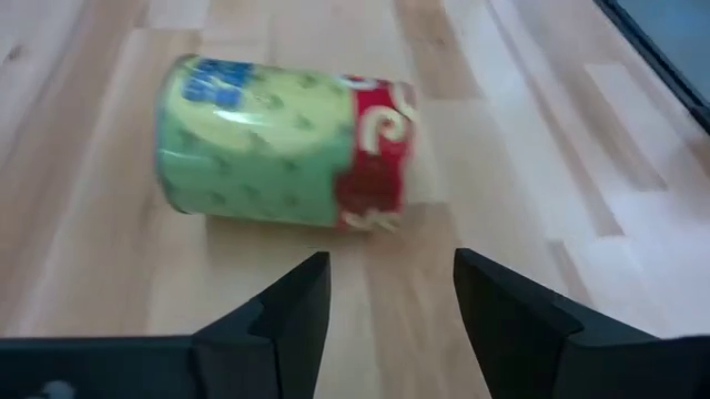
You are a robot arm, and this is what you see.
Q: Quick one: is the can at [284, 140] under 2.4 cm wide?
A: nope
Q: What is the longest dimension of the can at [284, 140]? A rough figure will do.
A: 8 cm
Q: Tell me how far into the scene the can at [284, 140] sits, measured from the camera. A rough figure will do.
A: 12 cm
